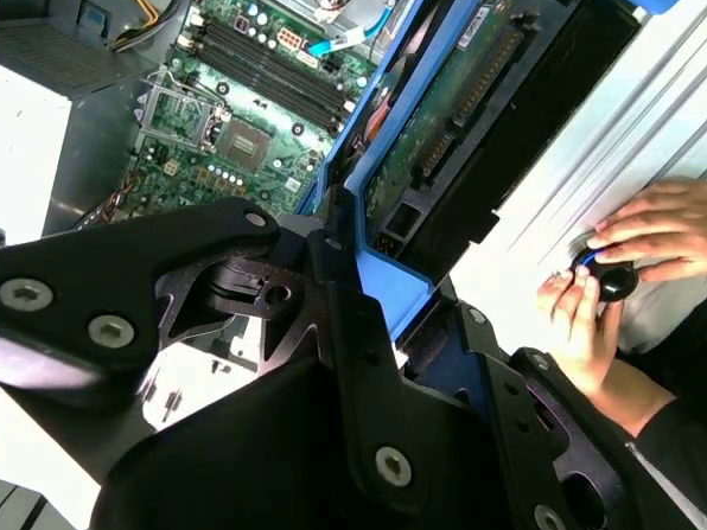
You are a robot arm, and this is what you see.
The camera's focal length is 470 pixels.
Say the depth of point x=443, y=238. Answer in cm. ~13.3 cm
Say the depth of point x=133, y=112. Answer in cm. ~39.9 cm
Say the depth of point x=542, y=29. Answer in cm. ~10.8 cm
